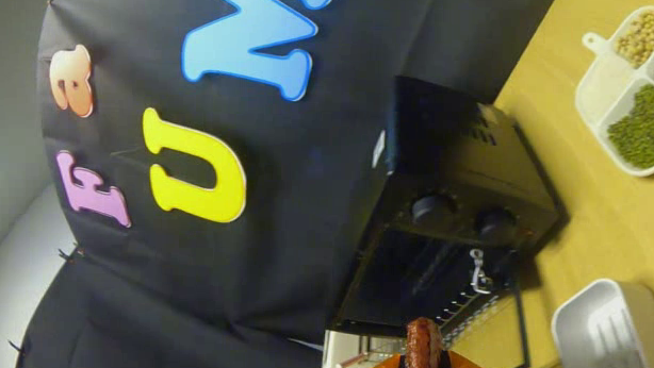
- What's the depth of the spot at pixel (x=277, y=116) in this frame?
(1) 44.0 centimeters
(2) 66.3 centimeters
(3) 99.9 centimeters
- 2
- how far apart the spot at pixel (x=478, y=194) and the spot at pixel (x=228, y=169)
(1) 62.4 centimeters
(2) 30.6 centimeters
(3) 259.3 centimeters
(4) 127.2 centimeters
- 1
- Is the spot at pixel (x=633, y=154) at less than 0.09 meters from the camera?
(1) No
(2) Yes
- 1
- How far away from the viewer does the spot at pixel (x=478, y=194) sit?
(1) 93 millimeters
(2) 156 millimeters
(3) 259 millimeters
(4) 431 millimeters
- 3
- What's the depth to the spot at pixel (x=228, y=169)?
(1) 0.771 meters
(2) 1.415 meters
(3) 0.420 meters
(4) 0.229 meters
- 1
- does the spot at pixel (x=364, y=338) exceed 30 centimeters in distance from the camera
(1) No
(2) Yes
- 2
